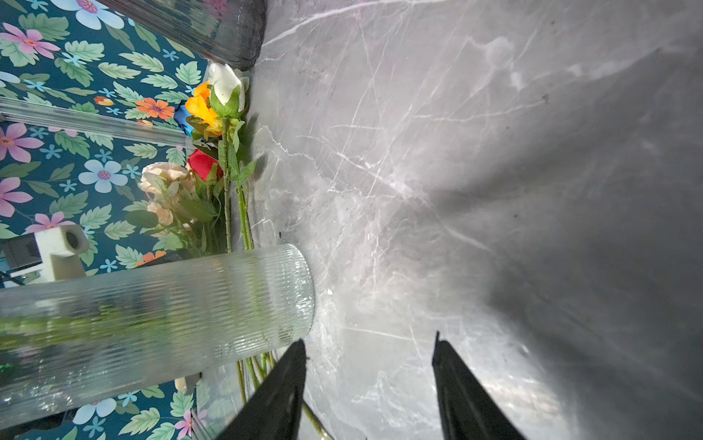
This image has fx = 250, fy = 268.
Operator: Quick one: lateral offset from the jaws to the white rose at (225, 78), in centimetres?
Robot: 17.5cm left
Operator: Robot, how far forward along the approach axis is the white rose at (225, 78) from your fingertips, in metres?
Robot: 0.287m
